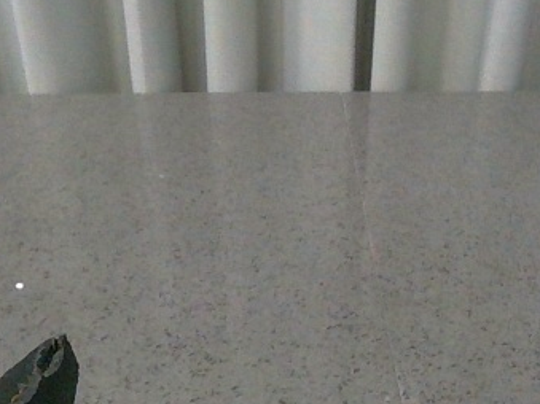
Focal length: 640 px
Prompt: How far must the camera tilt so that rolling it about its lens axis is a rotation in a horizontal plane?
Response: 61 degrees.

